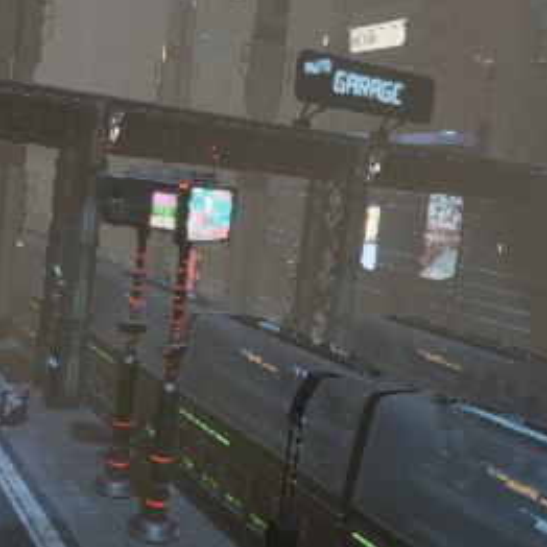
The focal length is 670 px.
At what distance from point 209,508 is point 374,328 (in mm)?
10989

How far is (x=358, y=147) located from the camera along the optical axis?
1286 inches

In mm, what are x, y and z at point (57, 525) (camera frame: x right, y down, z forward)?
(-5794, 6595, 17695)

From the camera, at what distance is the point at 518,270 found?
138 feet

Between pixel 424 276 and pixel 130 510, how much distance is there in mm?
31097

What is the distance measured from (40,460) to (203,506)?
5469 mm

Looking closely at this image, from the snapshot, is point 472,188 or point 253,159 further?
point 472,188

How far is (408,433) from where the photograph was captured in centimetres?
1820

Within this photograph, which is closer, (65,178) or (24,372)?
(65,178)

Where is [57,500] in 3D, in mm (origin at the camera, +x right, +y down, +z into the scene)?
(-6216, 6380, 18929)

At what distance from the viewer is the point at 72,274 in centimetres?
2475

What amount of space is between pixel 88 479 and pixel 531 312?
94.3ft

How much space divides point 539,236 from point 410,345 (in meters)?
16.9

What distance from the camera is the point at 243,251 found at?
41.5 meters

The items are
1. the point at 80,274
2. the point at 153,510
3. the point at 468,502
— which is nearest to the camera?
the point at 468,502

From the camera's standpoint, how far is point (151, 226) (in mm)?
16442

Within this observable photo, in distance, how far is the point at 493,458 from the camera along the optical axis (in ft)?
74.1

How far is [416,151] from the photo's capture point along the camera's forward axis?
3658 cm

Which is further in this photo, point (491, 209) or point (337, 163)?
point (491, 209)

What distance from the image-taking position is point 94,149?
24296mm

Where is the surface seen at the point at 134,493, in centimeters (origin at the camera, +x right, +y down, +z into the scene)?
(-424, 642, 2015)

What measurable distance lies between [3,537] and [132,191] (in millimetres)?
9649

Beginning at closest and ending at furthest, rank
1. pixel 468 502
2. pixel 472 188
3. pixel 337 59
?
pixel 468 502
pixel 337 59
pixel 472 188
